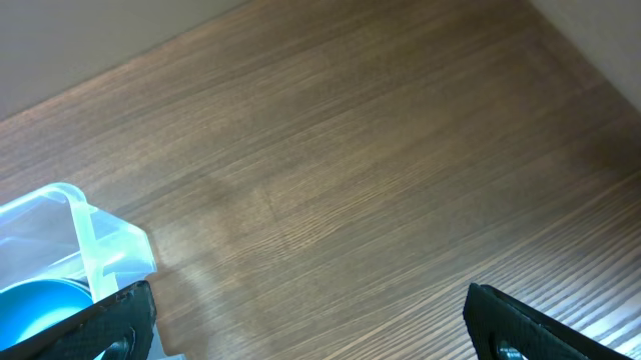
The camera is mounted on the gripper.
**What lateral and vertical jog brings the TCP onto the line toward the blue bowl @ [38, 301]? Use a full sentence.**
For the TCP to aim directly at the blue bowl @ [38, 301], the required in-plane correction is 304 mm left and 195 mm down.

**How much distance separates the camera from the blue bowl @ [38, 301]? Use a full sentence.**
From the viewpoint of this photo, the blue bowl @ [38, 301] is 349 mm away.

